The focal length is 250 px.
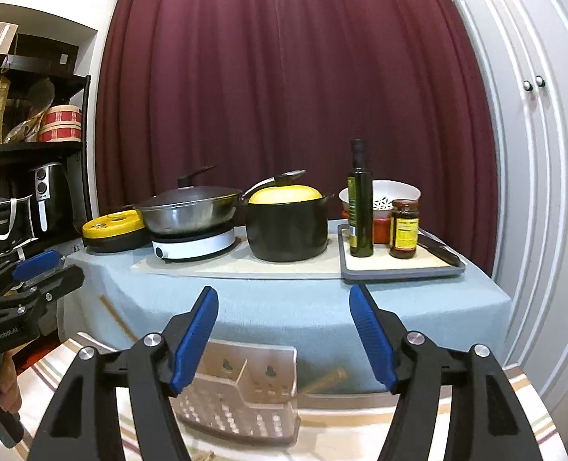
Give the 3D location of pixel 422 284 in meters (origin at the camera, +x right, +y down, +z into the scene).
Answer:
(0.284, 0.111, 0.440)

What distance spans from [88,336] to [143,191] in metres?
0.761

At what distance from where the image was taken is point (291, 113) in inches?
32.87

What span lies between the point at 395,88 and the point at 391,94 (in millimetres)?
33

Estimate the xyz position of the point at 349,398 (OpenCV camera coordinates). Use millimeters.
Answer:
(102, 264, 312)

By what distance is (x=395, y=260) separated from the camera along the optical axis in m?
0.509

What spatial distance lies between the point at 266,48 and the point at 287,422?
1138 mm

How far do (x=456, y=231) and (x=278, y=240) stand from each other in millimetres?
618

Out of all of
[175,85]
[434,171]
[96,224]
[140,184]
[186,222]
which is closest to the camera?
[186,222]

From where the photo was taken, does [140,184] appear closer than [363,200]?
No

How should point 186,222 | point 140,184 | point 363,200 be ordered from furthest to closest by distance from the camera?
point 140,184 > point 186,222 > point 363,200

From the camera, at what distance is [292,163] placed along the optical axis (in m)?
0.890

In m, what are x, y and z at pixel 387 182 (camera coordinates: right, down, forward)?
(0.340, -0.157, 0.752)

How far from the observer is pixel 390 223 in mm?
567

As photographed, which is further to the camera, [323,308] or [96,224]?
[96,224]

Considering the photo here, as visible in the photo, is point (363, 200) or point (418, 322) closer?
point (418, 322)

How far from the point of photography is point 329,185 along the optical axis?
0.891m

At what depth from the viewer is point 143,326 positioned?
519 mm

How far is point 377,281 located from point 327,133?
1.922 feet

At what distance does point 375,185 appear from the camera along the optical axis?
76.7cm

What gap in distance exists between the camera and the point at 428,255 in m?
0.508

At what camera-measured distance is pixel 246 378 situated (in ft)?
0.854

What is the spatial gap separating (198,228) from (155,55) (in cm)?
98.6
